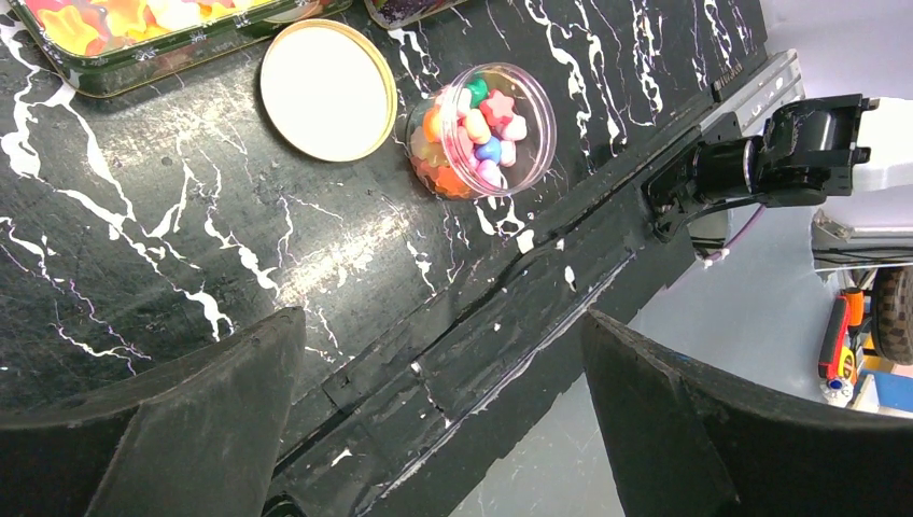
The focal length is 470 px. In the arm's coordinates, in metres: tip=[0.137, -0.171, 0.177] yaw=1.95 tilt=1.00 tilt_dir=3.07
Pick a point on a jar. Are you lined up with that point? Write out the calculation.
Jar: at (480, 128)
Going straight down, the gripper lands at: (295, 287)
Error right in the picture ≈ 0.108 m
Error up in the picture ≈ 0.102 m
Picture right, in the arm's axes = (cos(yaw), sin(yaw)) = (cos(1.95), sin(1.95)) = (-0.370, 0.929)
Picture up, in the arm's axes = (-sin(yaw), cos(yaw)) = (-0.929, -0.370)
Move = error right × picture right + error up × picture up = 0.108 × (-0.370, 0.929) + 0.102 × (-0.929, -0.370) = (-0.135, 0.063) m
Target = tip + move = (0.137, -0.171) + (-0.135, 0.063) = (0.002, -0.108) m
Distance to move = √((-0.135)² + 0.063²) = 0.149 m
Lined up (within 0.02 m)? 0.149 ≥ 0.02, so no
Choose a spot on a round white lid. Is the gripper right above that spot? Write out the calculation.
Round white lid: at (327, 92)
Going straight down, the gripper lands at: (295, 287)
Error right in the picture ≈ 0.019 m
Error up in the picture ≈ 0.121 m
Picture right, in the arm's axes = (cos(yaw), sin(yaw)) = (cos(1.95), sin(1.95)) = (-0.370, 0.929)
Picture up, in the arm's axes = (-sin(yaw), cos(yaw)) = (-0.929, -0.370)
Move = error right × picture right + error up × picture up = 0.019 × (-0.370, 0.929) + 0.121 × (-0.929, -0.370) = (-0.119, -0.027) m
Target = tip + move = (0.137, -0.171) + (-0.119, -0.027) = (0.018, -0.198) m
Distance to move = √((-0.119)² + (-0.027)²) = 0.122 m
Lined up (within 0.02 m)? 0.122 ≥ 0.02, so no
